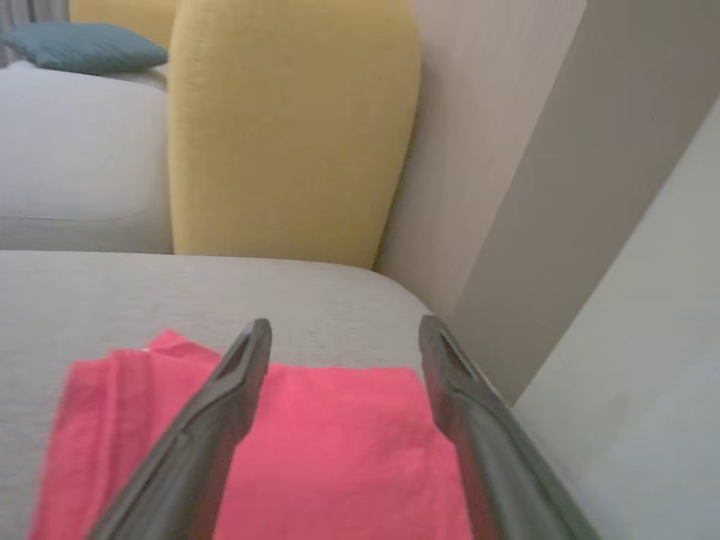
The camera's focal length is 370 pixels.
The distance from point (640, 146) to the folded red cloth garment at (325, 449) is 45.0 cm.
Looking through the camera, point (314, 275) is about 42.7 cm away.
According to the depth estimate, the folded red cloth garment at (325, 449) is 18.2 cm from the camera.
